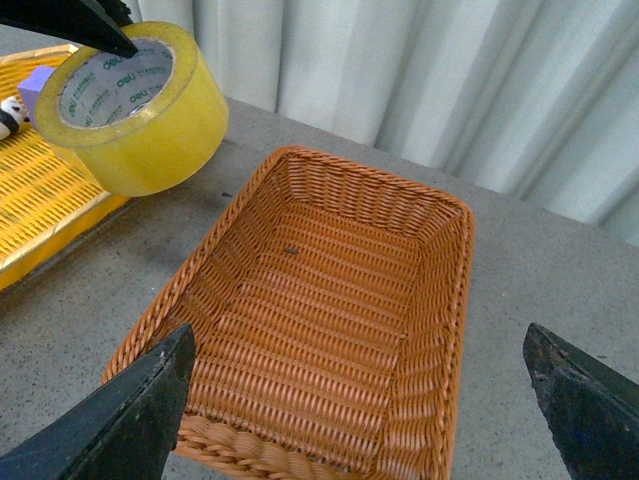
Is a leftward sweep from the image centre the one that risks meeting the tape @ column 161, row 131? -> Yes
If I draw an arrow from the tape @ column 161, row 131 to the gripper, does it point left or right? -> Right
